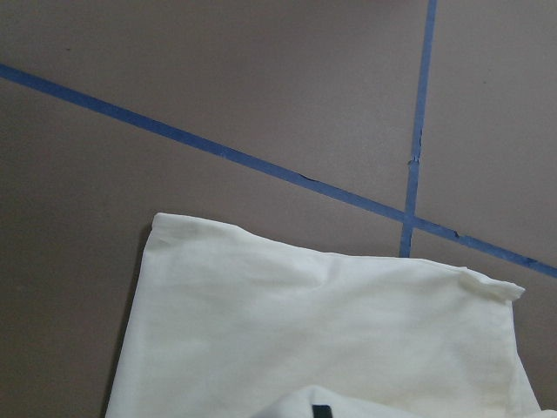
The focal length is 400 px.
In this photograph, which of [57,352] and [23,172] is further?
[23,172]

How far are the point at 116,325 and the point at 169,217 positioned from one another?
78 millimetres

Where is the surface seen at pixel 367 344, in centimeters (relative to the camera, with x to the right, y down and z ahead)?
(6.5, 9.8, 29.8)

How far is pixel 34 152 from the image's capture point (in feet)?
0.901

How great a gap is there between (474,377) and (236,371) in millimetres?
192

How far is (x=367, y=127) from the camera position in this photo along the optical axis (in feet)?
1.206

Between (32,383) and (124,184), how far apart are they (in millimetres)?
135

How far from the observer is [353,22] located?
404 mm

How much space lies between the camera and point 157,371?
0.824 feet

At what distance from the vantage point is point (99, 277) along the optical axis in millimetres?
263

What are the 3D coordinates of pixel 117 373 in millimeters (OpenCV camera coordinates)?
(-99, 99, 247)

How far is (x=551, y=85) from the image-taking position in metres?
0.467

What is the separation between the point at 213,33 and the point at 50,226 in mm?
206

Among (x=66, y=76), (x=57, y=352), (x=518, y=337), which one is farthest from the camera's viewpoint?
(x=518, y=337)

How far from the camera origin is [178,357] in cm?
25.7

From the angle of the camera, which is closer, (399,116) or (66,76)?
(66,76)

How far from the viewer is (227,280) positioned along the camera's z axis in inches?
11.05

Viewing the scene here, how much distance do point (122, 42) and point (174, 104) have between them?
6.6cm

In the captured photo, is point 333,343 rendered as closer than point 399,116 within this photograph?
Yes

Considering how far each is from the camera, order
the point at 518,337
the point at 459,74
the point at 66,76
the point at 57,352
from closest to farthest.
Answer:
1. the point at 57,352
2. the point at 66,76
3. the point at 518,337
4. the point at 459,74

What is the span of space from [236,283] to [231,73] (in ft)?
0.580

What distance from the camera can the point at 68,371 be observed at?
0.794ft

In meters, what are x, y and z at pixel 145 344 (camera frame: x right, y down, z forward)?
(-0.084, 0.084, 0.255)
